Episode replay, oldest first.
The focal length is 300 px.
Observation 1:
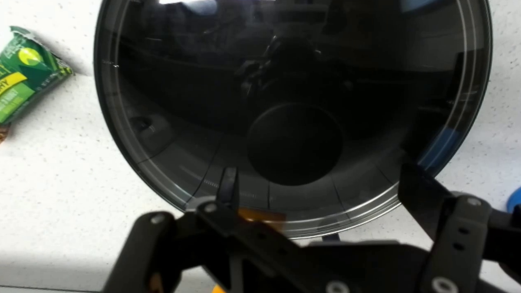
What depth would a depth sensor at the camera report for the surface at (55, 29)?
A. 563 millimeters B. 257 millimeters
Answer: B
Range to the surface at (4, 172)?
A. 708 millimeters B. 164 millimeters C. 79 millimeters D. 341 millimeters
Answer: D
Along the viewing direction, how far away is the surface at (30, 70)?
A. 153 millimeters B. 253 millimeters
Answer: B
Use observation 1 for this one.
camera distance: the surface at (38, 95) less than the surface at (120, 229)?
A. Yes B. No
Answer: A
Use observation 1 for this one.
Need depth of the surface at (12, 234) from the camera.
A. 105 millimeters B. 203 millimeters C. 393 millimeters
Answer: C
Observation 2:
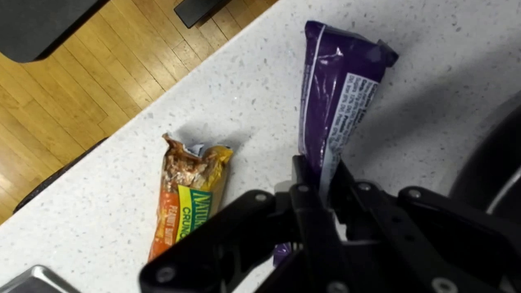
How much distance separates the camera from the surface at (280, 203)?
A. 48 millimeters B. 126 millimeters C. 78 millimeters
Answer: B
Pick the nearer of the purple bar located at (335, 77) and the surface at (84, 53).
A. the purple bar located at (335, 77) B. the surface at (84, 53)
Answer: A
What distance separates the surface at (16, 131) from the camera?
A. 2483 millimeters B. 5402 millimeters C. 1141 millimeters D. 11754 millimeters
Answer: C
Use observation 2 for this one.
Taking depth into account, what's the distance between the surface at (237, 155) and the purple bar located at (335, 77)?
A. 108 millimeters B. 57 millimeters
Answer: A
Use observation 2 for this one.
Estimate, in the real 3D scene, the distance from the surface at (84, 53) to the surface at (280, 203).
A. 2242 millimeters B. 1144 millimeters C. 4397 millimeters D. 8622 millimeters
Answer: B
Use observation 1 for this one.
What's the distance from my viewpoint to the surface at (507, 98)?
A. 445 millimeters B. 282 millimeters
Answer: B
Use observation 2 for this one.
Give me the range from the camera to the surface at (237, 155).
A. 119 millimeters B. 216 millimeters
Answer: B
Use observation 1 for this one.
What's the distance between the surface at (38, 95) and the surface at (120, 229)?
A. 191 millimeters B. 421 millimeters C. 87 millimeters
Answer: A
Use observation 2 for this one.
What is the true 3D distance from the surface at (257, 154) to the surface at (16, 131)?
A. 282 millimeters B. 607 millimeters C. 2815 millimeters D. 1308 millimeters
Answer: D
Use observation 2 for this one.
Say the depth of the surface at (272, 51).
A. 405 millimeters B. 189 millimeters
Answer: B
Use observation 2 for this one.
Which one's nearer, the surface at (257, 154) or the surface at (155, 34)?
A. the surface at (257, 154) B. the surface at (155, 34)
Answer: A
